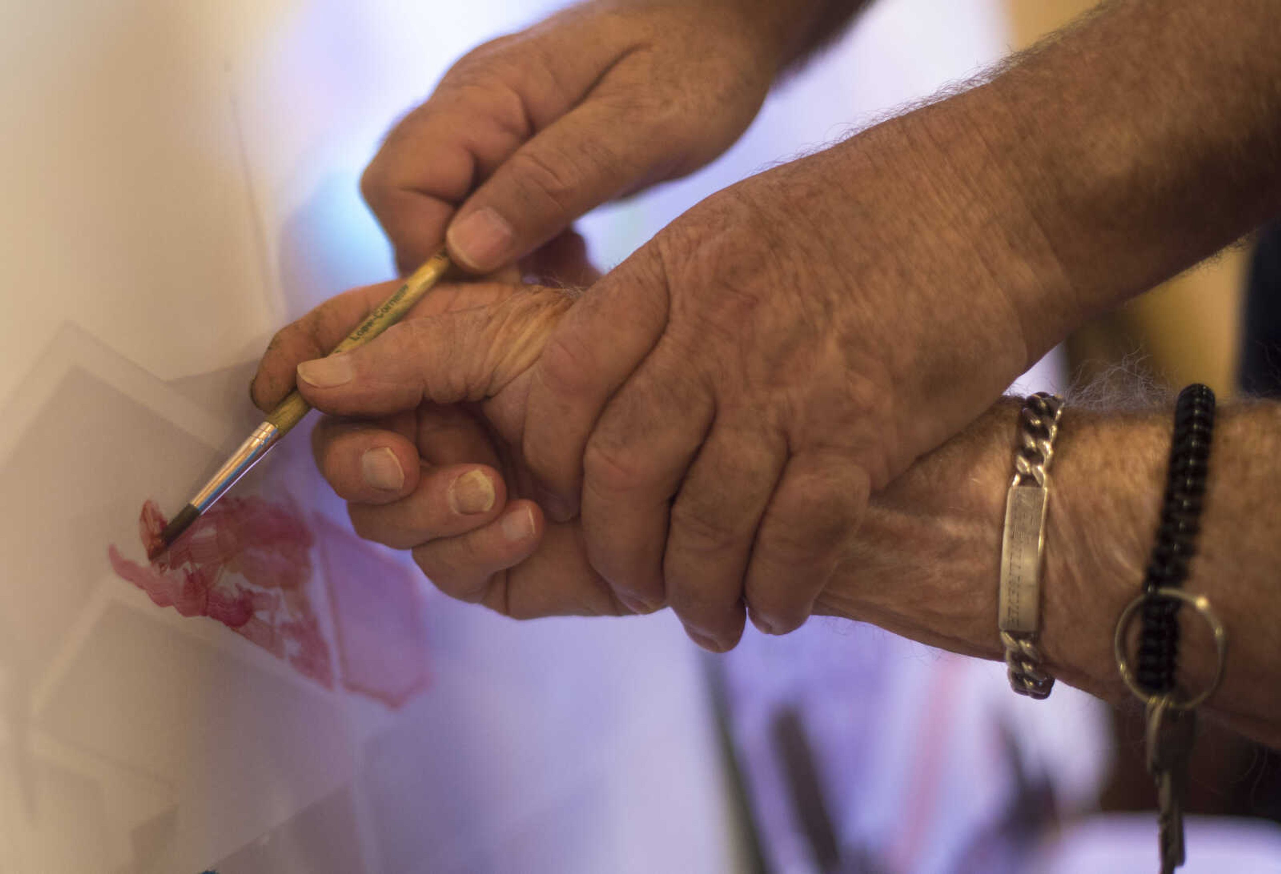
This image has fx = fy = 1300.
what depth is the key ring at approximately 0.287 m
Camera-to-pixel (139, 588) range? approximately 0.291 m
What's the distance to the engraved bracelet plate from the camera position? approximately 0.312 m
